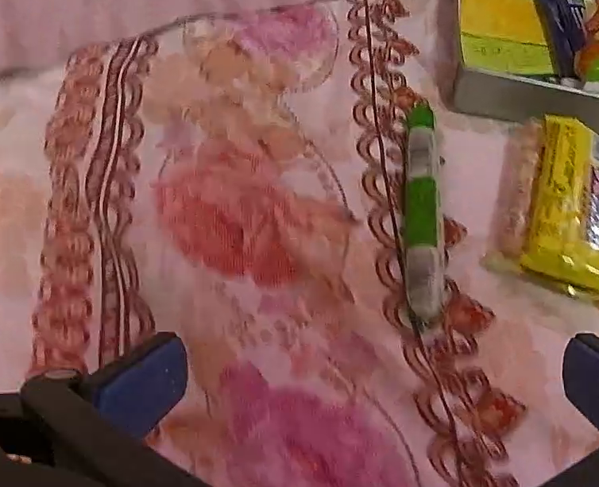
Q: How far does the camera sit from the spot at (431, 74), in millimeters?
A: The spot at (431, 74) sits about 366 millimeters away.
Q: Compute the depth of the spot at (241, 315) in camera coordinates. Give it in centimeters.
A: Its depth is about 25.5 centimeters.
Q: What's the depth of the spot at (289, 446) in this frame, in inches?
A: The camera is 8.6 inches from the spot at (289, 446).
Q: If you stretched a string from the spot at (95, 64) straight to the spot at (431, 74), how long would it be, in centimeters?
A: Roughly 21.6 centimeters.
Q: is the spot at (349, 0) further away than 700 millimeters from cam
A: No.
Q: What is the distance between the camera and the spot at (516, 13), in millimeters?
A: 420 millimeters, roughly.
